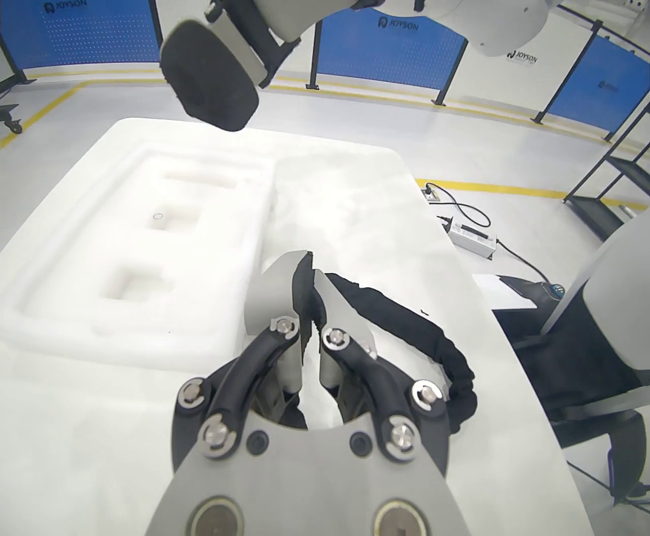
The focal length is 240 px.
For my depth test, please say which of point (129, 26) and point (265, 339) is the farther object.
point (129, 26)
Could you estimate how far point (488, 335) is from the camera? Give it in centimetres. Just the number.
28.2
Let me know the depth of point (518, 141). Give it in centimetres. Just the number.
234.1
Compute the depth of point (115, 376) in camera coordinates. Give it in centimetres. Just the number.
19.8
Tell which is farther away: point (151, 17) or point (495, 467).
point (151, 17)
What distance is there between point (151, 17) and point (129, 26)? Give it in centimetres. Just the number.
22.5
